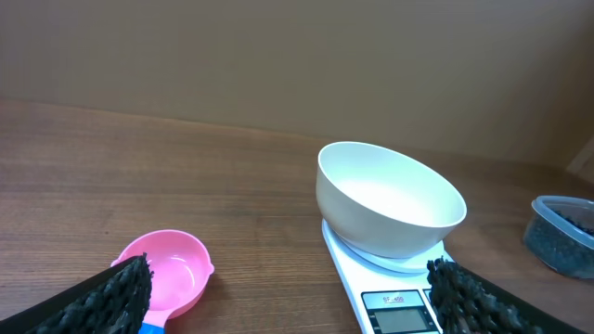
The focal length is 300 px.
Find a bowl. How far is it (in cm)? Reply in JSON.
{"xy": [391, 204], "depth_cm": 40.2}
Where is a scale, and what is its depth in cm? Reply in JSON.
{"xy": [386, 291], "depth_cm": 29.4}
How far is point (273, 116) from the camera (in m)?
0.632
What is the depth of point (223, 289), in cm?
28.1
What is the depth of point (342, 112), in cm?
66.0
